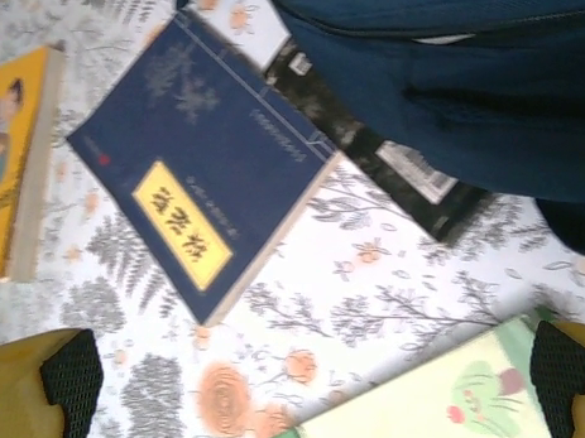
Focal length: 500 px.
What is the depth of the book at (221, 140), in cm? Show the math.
True span ≈ 13.0 cm
Endpoints: (139, 234), (269, 86)
Apparent span = √((269 − 139)² + (234 − 86)²) = 197 px
Distance = focal length × true span / apparent span = 500 × 13.0 / 197 = 33.0 cm
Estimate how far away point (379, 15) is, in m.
0.165
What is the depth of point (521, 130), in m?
0.136
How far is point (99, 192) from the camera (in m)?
0.385
